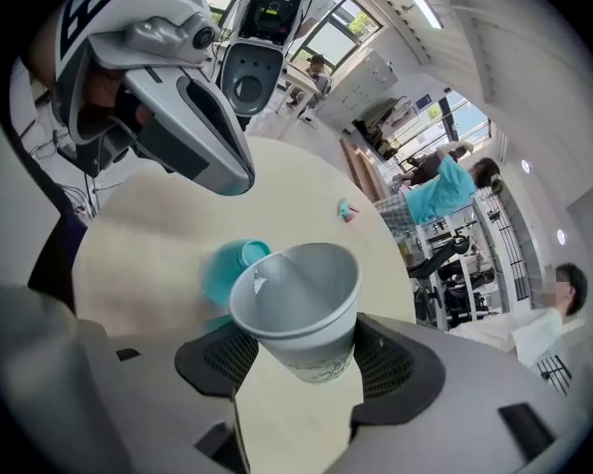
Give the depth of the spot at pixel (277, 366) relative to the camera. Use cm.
19.6 cm
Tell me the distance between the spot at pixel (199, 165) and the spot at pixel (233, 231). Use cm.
19.0 cm
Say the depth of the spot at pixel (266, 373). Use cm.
18.4 cm
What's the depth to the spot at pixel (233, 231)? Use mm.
255 mm
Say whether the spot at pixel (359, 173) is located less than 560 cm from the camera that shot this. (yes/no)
Yes
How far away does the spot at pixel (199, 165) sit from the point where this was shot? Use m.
0.075 m
